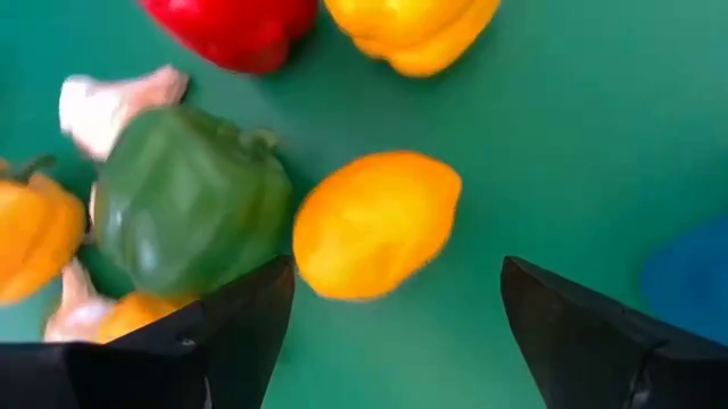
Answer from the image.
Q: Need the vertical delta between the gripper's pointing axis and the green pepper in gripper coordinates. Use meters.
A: 0.01 meters up
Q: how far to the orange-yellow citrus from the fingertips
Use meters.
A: 0.03 meters
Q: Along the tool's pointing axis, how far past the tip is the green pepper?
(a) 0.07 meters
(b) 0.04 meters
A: b
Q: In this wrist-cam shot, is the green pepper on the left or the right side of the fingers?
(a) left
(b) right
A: a
